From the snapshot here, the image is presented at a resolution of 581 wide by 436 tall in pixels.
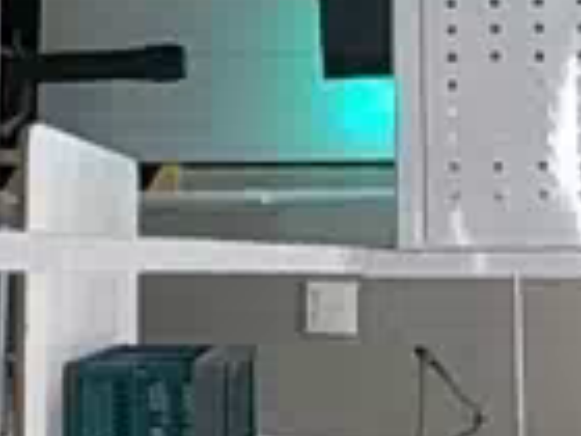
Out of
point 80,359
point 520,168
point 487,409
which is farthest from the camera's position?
point 487,409

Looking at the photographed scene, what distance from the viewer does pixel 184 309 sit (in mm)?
2214

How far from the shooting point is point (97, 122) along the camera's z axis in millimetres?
2277

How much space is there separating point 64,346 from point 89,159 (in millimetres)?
309

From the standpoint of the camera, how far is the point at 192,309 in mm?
2212

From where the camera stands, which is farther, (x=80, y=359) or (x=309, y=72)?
(x=309, y=72)

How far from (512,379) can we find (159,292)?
0.860 meters

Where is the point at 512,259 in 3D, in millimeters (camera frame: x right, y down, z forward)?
(112, 21, 469)

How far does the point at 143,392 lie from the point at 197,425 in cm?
9.6

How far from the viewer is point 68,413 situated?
4.342 feet

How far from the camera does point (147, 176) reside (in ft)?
7.392

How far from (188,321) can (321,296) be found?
33.0 centimetres

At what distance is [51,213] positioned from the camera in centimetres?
127.8

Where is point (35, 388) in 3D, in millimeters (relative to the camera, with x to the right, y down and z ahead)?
(-352, 233, 1233)

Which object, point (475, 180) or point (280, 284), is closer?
point (475, 180)

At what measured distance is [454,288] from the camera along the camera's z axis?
7.077ft

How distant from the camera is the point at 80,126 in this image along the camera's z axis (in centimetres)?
227.4

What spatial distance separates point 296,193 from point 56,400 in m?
0.804

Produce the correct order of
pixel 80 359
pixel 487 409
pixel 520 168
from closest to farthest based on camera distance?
pixel 520 168 < pixel 80 359 < pixel 487 409

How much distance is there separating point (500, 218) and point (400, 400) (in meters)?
1.714

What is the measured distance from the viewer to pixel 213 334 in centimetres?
220.3

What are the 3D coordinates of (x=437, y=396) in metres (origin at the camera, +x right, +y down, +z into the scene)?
(0.338, 0.413, 2.144)
